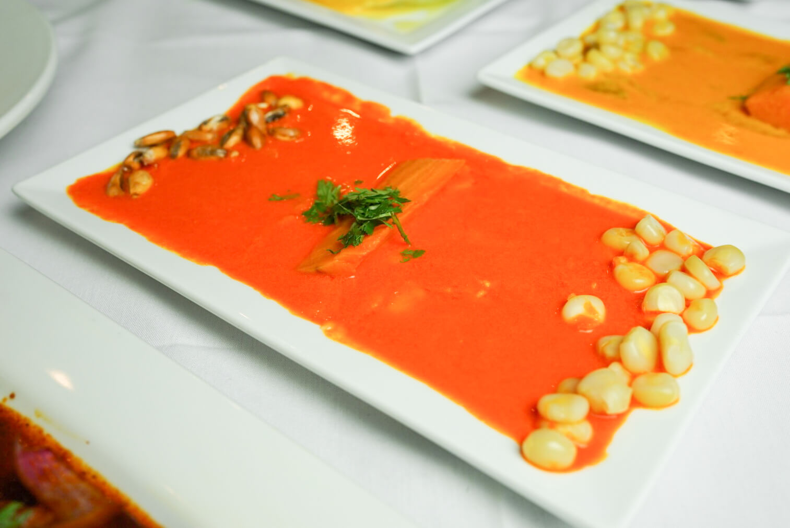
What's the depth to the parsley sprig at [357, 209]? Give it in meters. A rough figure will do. The z-distance from the camera to the parsley sprig at [357, 209] is 0.37m.
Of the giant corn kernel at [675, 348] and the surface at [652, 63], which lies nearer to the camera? Looking at the giant corn kernel at [675, 348] and the surface at [652, 63], what sits nearer the lens is the giant corn kernel at [675, 348].
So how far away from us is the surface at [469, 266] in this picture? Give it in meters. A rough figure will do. In camera coordinates, the surface at [469, 266] has a depth of 0.37m.
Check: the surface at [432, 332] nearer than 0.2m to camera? no
